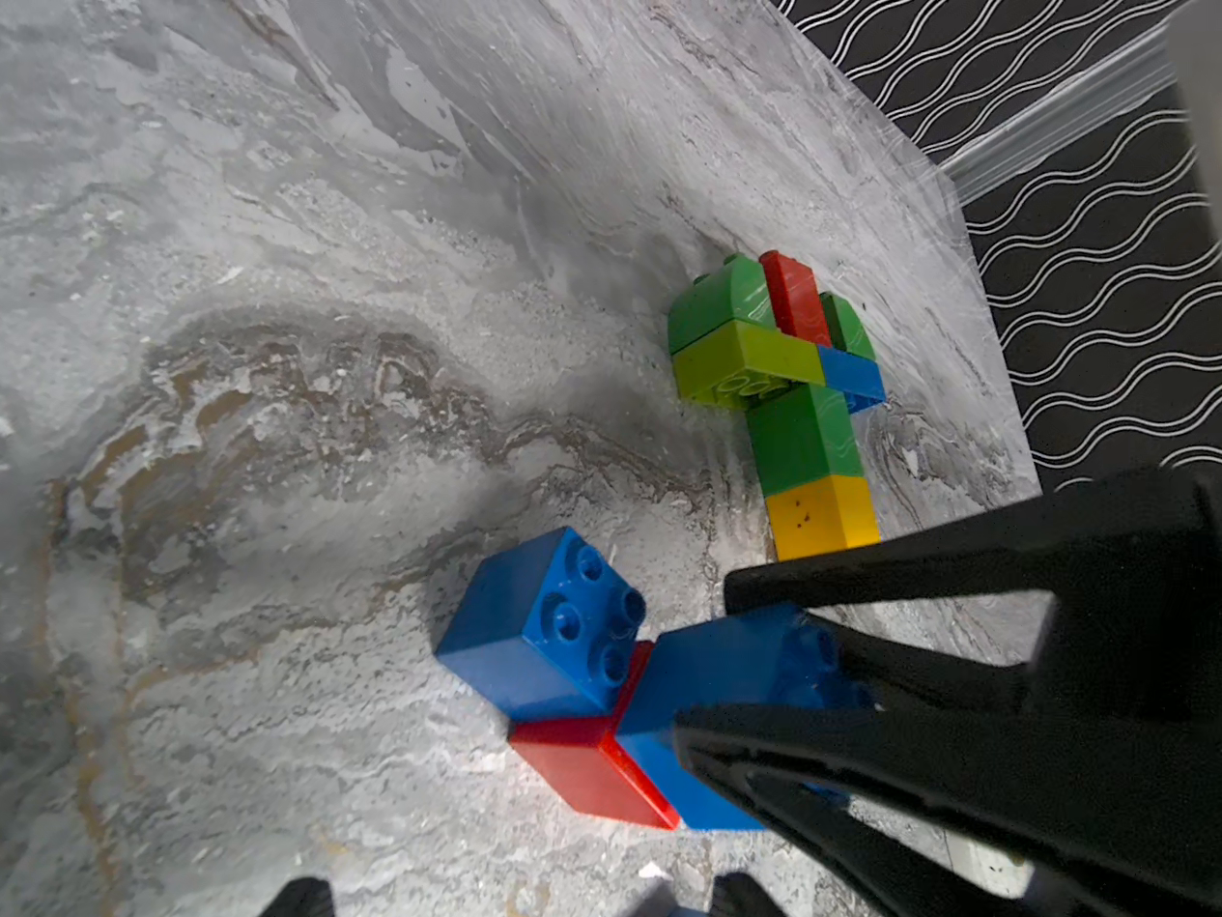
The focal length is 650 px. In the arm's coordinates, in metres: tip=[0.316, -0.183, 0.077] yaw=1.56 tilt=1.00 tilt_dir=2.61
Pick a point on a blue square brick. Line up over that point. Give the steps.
Blue square brick: pixel (546, 621)
Where the gripper would land: (346, 878)
Error right in the picture ≈ 0.025 m
Error up in the picture ≈ 0.050 m
Picture right, in the arm's axes = (cos(yaw), sin(yaw)) = (cos(1.56), sin(1.56)) = (0.011, 1.000)
Picture up, in the arm's axes = (-sin(yaw), cos(yaw)) = (-1.000, 0.011)
Move = error right * picture right + error up * picture up = 0.025 * (0.011, 1.000) + 0.050 * (-1.000, 0.011) = (-0.050, 0.026) m
Goal = tip + move = (0.316, -0.183) + (-0.050, 0.026) = (0.266, -0.157) m
Length of the move = sqrt((-0.050)^2 + 0.026^2) = 0.056 m
Lined up already (within 0.02 m)? 0.056 >= 0.02, so no
